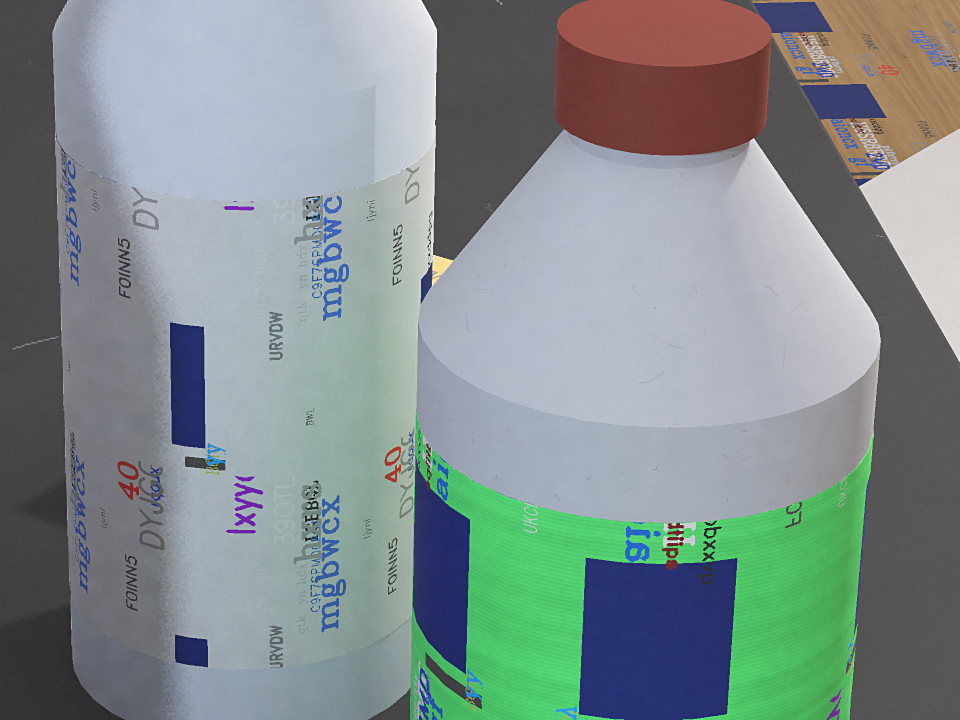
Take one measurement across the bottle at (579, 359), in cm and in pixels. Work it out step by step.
Physical size ≈ 6.6 cm
Opposite edges: (417, 357), (878, 365)
Size in the image = √((878 - 417)² + (365 - 357)²) = 461 px
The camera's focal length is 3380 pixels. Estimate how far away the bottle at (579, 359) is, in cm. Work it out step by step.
Distance = focal length × physical size / size in the image = 3380 × 6.6 / 461 = 48.4 cm
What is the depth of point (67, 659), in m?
0.602
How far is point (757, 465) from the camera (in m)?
0.467
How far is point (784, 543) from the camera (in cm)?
47.5
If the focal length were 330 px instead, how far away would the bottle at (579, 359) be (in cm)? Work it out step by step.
Distance = focal length × physical size / size in the image = 330 × 6.6 / 461 = 4.7 cm
